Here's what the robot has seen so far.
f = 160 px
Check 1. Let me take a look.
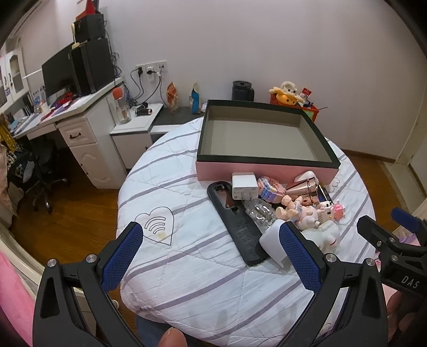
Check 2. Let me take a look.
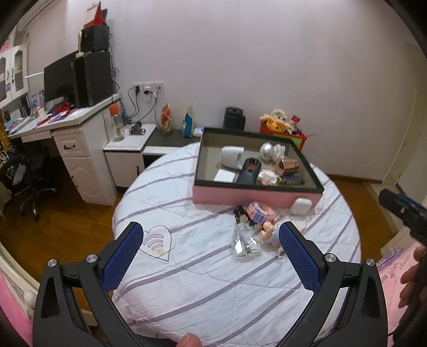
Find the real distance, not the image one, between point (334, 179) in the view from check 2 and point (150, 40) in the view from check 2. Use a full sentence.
The straight-line distance between point (334, 179) in the view from check 2 and point (150, 40) in the view from check 2 is 2.360 meters.
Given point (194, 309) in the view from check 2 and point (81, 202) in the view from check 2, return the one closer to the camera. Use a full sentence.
Between point (194, 309) in the view from check 2 and point (81, 202) in the view from check 2, the one closer to the camera is point (194, 309) in the view from check 2.
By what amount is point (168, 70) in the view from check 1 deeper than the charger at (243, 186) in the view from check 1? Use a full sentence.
The extra depth of point (168, 70) in the view from check 1 over the charger at (243, 186) in the view from check 1 is 0.749 meters.
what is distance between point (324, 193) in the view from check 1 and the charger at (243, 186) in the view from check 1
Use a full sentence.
distance from point (324, 193) in the view from check 1 to the charger at (243, 186) in the view from check 1 is roughly 0.164 meters
